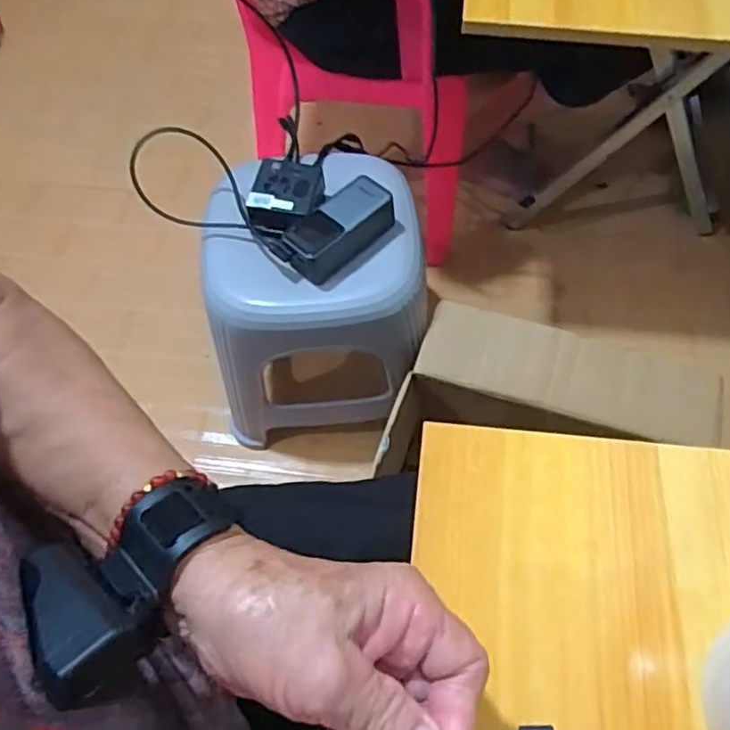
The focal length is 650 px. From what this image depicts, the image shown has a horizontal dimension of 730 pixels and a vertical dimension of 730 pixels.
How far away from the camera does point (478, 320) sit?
0.788m

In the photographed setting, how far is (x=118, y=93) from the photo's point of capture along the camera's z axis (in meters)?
1.422

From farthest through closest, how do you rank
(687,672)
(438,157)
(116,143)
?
(116,143), (438,157), (687,672)

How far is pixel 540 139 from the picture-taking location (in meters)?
1.091

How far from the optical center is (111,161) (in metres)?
1.307

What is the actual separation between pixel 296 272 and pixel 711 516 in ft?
1.664

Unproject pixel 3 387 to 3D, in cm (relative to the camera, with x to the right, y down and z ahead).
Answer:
(-16.8, 1.0, 31.9)

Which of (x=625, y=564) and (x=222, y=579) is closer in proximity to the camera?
(x=222, y=579)

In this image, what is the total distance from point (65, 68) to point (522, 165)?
1.035 metres

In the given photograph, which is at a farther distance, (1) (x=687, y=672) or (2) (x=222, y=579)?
(1) (x=687, y=672)

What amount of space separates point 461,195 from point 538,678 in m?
0.940

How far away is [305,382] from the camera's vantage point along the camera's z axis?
1043 millimetres

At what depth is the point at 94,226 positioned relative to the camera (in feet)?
3.965

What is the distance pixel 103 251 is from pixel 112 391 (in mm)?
926

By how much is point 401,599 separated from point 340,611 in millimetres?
29

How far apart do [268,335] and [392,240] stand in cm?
18.6

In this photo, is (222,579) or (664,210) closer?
(222,579)

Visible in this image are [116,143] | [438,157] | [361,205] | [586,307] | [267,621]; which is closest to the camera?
[267,621]

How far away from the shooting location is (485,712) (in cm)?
35.7

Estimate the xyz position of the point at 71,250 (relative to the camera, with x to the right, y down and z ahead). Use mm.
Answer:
(-513, -204, 1188)

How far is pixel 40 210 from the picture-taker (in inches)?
49.40

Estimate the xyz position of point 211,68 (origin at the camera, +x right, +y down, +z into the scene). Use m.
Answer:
(-0.321, -0.630, 1.395)

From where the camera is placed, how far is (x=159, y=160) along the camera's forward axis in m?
1.158
